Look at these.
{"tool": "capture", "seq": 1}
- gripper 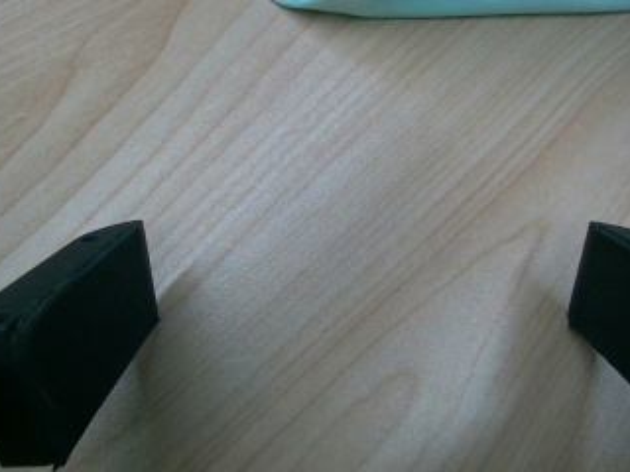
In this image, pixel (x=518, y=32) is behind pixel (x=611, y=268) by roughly 5.9 cm.
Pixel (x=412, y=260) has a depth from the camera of 9.9 cm.
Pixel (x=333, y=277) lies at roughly 9.8 cm from the camera.
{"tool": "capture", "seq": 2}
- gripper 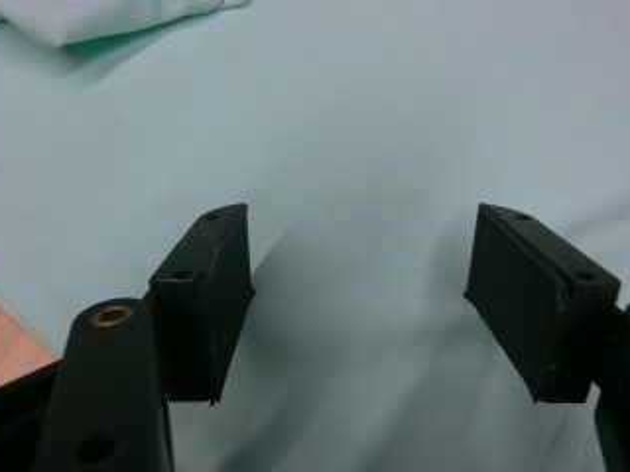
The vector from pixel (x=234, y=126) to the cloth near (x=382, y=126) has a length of 4.4 cm.
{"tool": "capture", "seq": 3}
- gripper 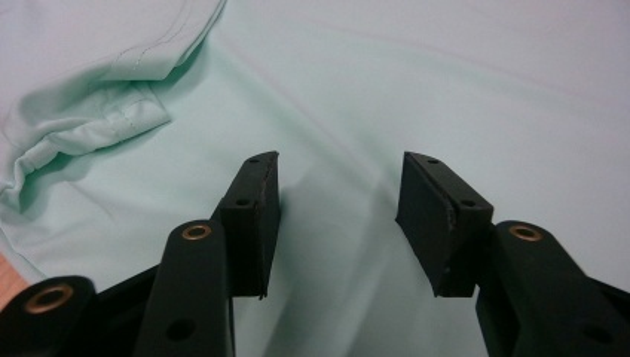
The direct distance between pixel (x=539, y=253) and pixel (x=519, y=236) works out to 0.6 cm.
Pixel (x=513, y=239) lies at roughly 6.7 cm from the camera.
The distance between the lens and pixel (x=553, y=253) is 6.4 cm.
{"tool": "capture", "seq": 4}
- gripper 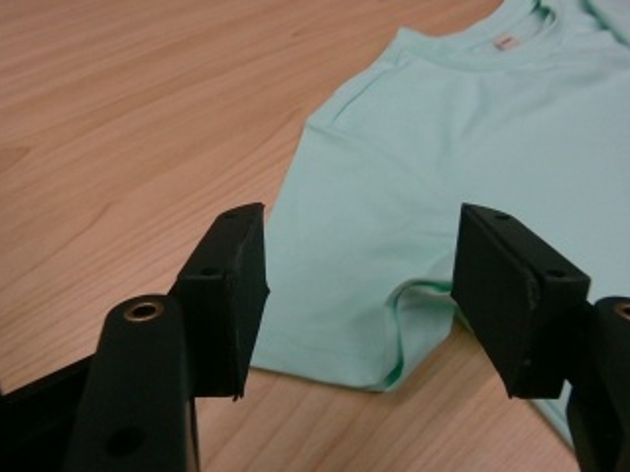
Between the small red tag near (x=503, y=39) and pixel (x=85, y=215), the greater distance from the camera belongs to the small red tag near (x=503, y=39).
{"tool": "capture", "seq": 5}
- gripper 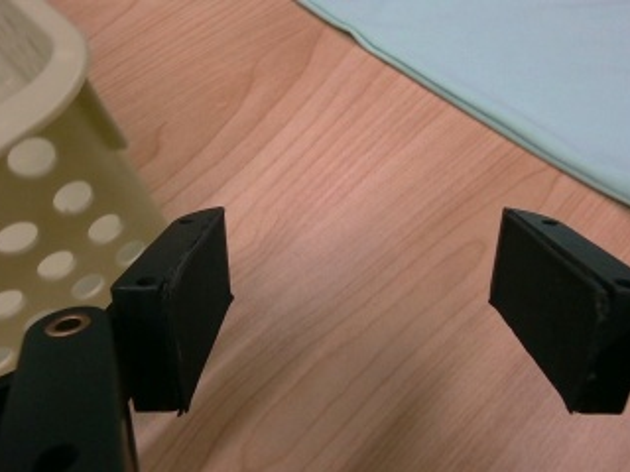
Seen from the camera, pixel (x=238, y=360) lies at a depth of 13.4 cm.
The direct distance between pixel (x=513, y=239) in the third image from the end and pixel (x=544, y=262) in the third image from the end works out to 0.7 cm.
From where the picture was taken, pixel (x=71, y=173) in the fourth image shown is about 21.5 cm away.
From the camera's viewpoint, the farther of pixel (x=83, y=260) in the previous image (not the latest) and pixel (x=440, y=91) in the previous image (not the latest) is pixel (x=440, y=91) in the previous image (not the latest).
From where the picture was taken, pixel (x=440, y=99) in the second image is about 13.0 cm away.
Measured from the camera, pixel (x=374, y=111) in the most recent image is 18.0 cm away.
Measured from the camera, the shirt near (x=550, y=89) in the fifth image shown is 17.8 cm away.
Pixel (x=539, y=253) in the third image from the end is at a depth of 6.4 cm.
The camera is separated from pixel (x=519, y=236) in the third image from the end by 6.9 cm.
